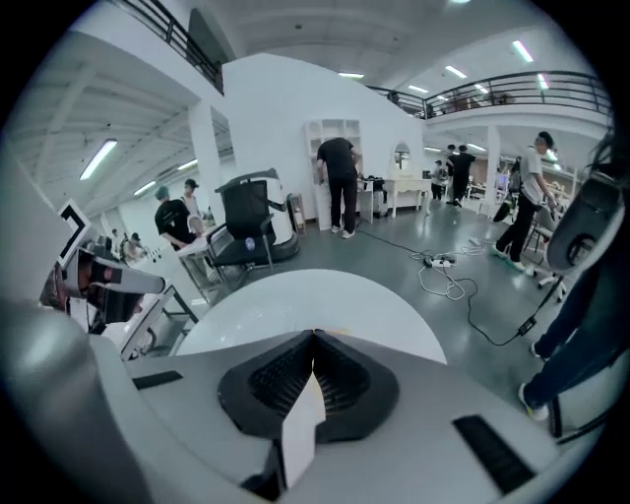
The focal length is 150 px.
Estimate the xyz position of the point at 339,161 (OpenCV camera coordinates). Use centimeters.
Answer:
(31.7, -119.5, 173.2)

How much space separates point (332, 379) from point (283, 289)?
0.946ft

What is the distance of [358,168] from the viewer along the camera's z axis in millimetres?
2483

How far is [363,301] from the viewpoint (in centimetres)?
29.3

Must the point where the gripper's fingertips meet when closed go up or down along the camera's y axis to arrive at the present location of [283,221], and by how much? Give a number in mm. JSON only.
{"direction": "up", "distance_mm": 413}

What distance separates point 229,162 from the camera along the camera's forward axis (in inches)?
145.94

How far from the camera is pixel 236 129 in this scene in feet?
6.46

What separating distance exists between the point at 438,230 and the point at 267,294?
2.77 m

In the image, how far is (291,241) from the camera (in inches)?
71.00

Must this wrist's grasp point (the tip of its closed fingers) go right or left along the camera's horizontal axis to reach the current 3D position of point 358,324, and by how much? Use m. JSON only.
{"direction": "right", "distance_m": 0.089}

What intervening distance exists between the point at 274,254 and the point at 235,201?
697 millimetres

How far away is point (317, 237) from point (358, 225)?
80.8cm

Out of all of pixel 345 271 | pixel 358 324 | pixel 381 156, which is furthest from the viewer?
pixel 381 156

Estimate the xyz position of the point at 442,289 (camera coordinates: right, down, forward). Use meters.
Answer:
(1.109, 0.313, 1.033)

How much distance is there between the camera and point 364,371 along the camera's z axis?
7.3 centimetres

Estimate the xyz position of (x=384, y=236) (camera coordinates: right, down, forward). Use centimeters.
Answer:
(102.9, -25.3, 206.3)

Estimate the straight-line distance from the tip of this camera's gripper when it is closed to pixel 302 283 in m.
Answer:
0.26

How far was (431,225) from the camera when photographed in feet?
7.23

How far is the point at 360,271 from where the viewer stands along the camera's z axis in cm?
147.8

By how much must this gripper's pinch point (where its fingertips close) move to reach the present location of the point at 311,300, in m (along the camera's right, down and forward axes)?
(0.000, 0.051, 0.214)

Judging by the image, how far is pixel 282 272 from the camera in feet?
5.37

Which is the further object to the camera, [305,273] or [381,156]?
[381,156]

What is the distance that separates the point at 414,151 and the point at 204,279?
4716mm

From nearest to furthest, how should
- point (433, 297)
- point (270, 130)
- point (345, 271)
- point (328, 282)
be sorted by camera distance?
1. point (328, 282)
2. point (433, 297)
3. point (345, 271)
4. point (270, 130)

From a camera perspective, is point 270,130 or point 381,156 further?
point 381,156

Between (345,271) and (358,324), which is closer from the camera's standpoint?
(358,324)

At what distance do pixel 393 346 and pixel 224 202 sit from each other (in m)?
1.66
